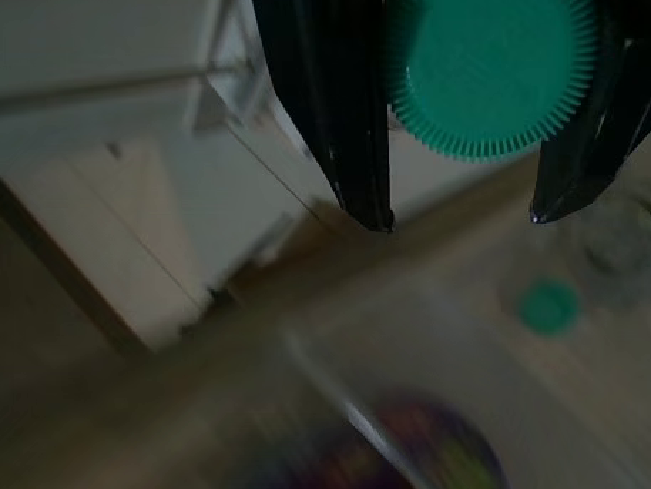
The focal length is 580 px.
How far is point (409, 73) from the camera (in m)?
0.074
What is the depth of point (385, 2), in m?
0.071
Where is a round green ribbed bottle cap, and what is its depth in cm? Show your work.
Pixel: (490, 29)
Edge pixels: (383, 53), (594, 53)
Span in the image = 594 - 383 = 211 px
Physical span ≈ 2.6 cm
Depth = focal length × physical span / span in the image = 580 × 2.6 / 211 = 7.1 cm
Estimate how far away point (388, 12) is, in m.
0.070
